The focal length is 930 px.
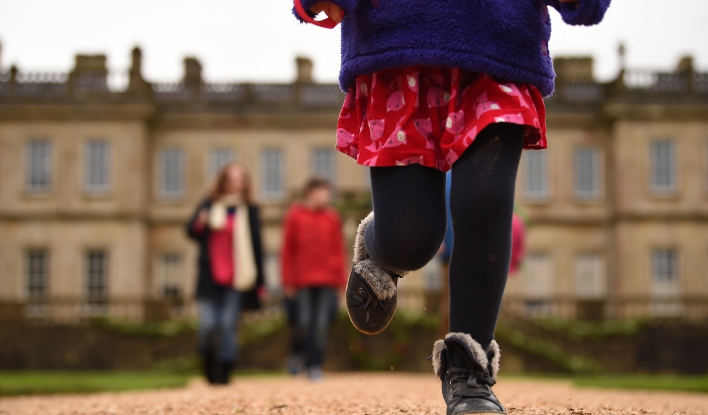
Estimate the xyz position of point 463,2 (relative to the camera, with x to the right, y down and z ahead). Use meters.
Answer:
(0.35, -0.66, 2.96)

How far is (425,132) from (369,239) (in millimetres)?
505

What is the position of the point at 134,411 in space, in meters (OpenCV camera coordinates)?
(-1.04, 0.97, 4.40)

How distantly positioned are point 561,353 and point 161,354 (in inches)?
380

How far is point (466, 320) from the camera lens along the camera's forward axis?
296 cm

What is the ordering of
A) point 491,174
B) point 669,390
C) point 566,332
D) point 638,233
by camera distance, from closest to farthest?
point 491,174 → point 669,390 → point 566,332 → point 638,233

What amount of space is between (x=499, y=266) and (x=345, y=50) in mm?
944

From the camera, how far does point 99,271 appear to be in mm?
35781

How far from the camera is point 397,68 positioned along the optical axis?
3059 mm

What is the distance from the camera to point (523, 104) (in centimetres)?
289

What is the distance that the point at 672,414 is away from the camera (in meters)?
3.69

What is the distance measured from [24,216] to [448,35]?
35.7 meters

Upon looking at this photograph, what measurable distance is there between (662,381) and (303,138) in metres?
26.8

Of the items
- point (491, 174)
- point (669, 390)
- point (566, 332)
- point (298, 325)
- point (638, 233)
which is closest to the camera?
point (491, 174)

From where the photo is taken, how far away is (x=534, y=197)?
36.9 meters

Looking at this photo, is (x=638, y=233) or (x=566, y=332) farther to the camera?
(x=638, y=233)

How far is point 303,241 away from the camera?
10703 mm

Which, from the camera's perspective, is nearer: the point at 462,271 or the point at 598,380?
the point at 462,271

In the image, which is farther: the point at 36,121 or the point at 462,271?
the point at 36,121

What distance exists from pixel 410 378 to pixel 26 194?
2690cm

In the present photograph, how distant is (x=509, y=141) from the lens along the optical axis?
2.90m

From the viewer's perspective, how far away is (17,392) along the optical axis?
8180 millimetres

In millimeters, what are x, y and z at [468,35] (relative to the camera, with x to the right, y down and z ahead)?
(363, -546, 2930)
